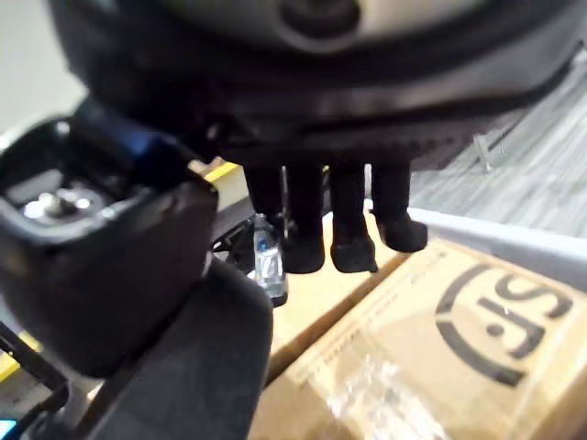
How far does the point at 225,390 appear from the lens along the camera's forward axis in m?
0.068

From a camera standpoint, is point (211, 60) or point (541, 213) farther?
point (541, 213)

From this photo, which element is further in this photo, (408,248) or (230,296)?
(408,248)

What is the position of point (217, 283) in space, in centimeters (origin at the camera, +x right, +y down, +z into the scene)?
(-2.3, 1.7, 7.7)

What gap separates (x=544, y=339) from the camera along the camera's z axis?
0.138 metres

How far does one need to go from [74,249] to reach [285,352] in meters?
0.206

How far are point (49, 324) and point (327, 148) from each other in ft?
0.230

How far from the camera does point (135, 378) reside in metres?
0.061

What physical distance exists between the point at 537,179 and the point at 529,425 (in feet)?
4.102

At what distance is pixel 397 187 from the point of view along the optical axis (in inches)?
4.49

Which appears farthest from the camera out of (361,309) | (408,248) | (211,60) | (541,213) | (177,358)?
(541,213)

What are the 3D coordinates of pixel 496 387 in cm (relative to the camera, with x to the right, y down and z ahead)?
(9.7, 8.0, 13.4)

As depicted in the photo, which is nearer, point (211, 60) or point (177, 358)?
point (211, 60)

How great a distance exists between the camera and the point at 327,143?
0.062 m

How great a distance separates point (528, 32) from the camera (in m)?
0.044

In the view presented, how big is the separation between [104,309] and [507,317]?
0.189 meters

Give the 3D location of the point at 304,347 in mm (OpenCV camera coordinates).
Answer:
(5, 101, 227)

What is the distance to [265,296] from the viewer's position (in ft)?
0.279

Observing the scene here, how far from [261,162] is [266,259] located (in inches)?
1.59

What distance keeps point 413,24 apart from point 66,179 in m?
0.067

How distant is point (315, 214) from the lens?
11.1 cm

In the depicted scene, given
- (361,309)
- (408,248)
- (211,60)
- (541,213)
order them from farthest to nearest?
(541,213), (361,309), (408,248), (211,60)

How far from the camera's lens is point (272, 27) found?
0.042m
